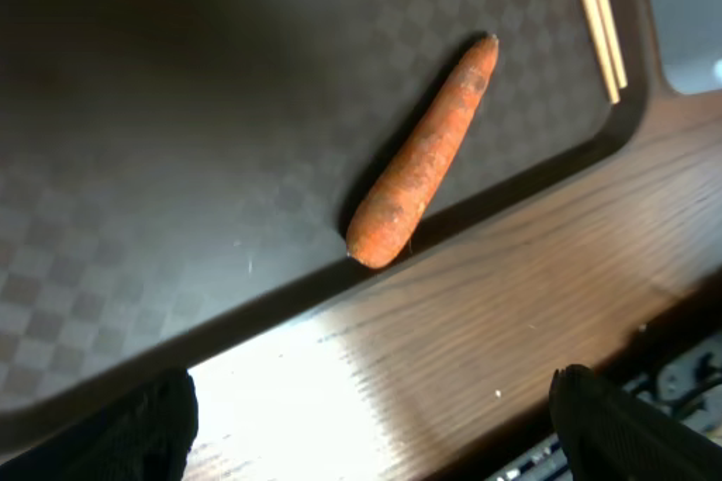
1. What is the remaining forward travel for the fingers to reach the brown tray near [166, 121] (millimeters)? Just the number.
122
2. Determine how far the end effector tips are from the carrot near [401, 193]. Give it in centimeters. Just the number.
12.5
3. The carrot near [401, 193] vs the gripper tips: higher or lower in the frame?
higher
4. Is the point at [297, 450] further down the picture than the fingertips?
yes
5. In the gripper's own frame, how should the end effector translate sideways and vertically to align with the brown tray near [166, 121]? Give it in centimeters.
left 8.6 and up 2.8
